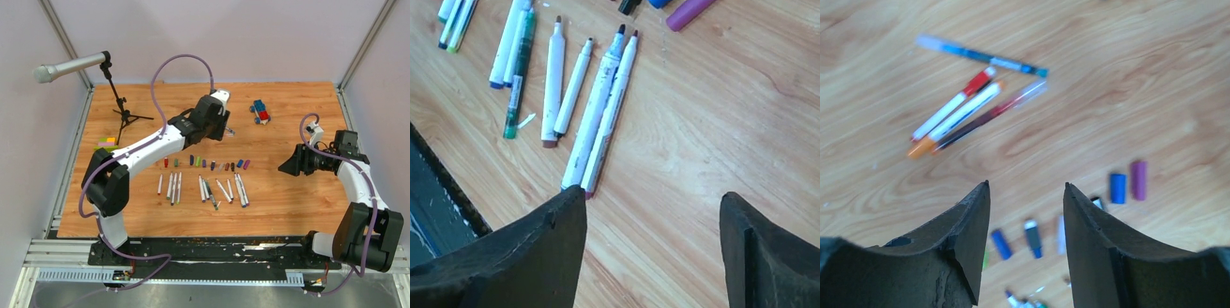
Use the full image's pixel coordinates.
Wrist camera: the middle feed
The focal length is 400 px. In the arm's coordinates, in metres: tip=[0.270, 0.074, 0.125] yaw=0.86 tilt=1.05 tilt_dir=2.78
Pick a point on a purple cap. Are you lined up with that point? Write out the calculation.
Purple cap: pixel (693, 6)
Where the gripper would land if it went straight down: (753, 189)
Gap right in the image ~ -0.034 m
Gap up in the image ~ 0.120 m
Image right, in the arm's axes = (cos(yaw), sin(yaw)) = (cos(0.86), sin(0.86)) = (0.652, 0.758)
Image up, in the arm's axes = (-sin(yaw), cos(yaw)) = (-0.758, 0.652)
Move = gap right * image right + gap up * image up = -0.034 * (0.652, 0.758) + 0.120 * (-0.758, 0.652) = (-0.113, 0.052) m
Target = tip + move = (0.270, 0.074) + (-0.113, 0.052) = (0.157, 0.126) m
Distance to move = sqrt((-0.113)**2 + 0.052**2) = 0.124 m
Lined up (within 0.02 m)? 0.124 >= 0.02, so no
